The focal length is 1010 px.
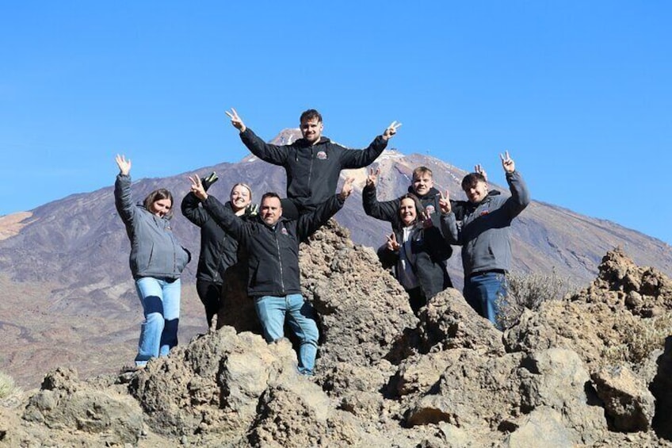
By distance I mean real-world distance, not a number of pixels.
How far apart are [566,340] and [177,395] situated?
222 cm

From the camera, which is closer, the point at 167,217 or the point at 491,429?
the point at 491,429

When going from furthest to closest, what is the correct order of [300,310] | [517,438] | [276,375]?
[300,310], [276,375], [517,438]

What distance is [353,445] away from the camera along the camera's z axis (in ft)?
16.1

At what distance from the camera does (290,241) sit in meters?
7.01

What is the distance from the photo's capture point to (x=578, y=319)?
6.02 metres

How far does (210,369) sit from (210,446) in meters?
0.48

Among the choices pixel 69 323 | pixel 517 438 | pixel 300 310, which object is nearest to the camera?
pixel 517 438

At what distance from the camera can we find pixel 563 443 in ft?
16.2

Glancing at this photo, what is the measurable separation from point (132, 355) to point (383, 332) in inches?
1475

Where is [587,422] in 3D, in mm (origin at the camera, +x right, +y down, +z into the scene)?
(1271, 1001, 5086)

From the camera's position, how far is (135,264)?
7.36 m

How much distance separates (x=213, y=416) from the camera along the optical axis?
556cm

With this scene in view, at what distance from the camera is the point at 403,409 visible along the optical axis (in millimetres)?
5422

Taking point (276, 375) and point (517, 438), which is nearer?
point (517, 438)

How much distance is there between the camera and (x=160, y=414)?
5.66 meters

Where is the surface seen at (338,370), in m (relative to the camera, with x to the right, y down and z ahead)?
(0.02, 0.87, 5.96)

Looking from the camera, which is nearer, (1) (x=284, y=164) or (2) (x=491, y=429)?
(2) (x=491, y=429)

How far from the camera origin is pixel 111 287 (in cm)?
7644

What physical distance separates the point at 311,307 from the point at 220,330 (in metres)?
1.26

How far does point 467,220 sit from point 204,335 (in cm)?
240

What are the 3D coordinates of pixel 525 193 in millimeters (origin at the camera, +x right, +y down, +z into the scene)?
(1387, -221, 7387)

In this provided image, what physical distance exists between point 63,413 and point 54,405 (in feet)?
0.23
